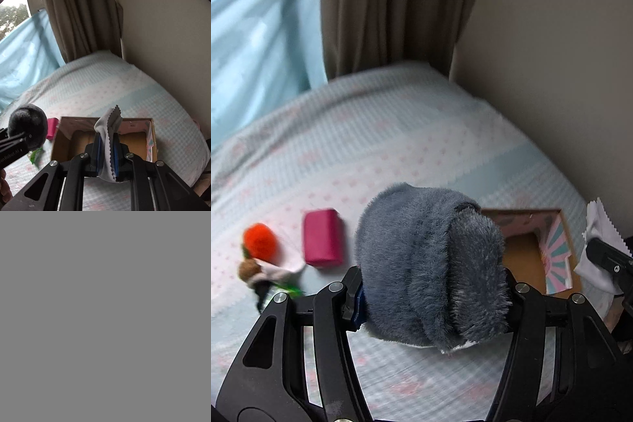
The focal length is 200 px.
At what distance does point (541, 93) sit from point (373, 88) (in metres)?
0.551

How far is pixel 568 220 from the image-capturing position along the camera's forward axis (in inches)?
15.87

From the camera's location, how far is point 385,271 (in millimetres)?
79

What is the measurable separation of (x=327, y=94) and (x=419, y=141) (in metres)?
0.326

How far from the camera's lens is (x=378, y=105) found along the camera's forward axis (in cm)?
51.6

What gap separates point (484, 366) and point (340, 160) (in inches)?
20.16

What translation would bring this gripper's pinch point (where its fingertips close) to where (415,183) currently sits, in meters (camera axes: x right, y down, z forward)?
(-0.017, -0.085, 0.280)

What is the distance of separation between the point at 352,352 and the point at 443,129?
54.2 centimetres

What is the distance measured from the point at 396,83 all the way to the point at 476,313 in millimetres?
676

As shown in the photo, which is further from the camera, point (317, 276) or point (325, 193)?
point (325, 193)

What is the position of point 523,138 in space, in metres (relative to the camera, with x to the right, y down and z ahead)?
(0.310, -0.220, 0.526)

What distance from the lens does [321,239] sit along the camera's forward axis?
305 mm

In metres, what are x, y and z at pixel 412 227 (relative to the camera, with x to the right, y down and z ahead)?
(-0.004, 0.006, 0.079)

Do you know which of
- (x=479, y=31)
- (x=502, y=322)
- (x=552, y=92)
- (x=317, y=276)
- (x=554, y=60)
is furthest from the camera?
(x=479, y=31)

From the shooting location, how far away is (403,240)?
78mm

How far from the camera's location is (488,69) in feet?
1.996

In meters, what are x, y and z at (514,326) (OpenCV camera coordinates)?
(0.036, 0.047, 0.064)

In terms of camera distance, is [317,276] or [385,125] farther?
[385,125]

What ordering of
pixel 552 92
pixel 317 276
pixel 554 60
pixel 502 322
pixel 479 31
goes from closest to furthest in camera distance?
pixel 502 322 < pixel 317 276 < pixel 554 60 < pixel 552 92 < pixel 479 31

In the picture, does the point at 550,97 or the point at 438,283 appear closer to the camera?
the point at 438,283

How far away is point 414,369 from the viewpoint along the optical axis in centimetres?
25.3

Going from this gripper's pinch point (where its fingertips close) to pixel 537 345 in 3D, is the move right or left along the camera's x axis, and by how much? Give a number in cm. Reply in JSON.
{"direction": "right", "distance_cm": 3.1}

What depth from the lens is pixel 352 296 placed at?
0.077 m

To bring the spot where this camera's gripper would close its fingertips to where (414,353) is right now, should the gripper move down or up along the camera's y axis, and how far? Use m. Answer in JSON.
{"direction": "down", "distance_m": 0.207}

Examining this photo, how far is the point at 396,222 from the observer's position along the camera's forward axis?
0.084m

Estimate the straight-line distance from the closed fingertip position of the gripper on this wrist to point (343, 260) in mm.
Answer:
246

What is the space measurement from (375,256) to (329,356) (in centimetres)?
4.7
